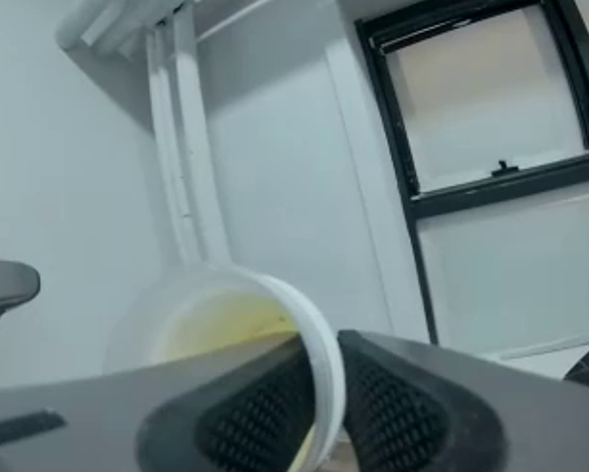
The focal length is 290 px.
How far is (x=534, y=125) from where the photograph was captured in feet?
2.991

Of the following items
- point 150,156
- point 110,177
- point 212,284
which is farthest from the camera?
point 150,156

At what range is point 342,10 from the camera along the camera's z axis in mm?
928

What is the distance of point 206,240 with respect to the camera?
1.095m

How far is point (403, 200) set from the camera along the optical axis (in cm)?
117.9

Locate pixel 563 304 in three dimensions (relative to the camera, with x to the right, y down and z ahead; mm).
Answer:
(1161, 351, 980)

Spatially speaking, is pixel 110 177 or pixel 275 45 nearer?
pixel 275 45

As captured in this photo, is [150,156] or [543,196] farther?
[150,156]

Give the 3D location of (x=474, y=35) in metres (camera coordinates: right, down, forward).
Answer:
(0.773, -0.850, 0.922)

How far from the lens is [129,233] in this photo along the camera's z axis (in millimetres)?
1283

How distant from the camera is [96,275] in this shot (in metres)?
1.130

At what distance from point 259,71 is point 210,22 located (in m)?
0.449

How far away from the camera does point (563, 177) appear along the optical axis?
2.837ft

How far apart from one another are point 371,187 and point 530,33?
100.5 centimetres

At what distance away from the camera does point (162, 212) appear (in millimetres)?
1450

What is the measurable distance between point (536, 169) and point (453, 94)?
0.476 meters

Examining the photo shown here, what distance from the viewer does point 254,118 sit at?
1.153 m

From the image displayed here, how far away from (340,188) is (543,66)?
1038mm

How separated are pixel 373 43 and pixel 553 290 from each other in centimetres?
138.2

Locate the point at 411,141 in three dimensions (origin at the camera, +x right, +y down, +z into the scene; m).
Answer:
(0.520, -0.416, 1.176)

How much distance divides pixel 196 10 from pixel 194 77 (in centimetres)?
43.9

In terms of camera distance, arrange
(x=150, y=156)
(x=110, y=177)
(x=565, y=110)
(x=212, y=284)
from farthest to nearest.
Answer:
(x=150, y=156) > (x=110, y=177) > (x=565, y=110) > (x=212, y=284)

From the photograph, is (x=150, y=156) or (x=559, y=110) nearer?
(x=559, y=110)
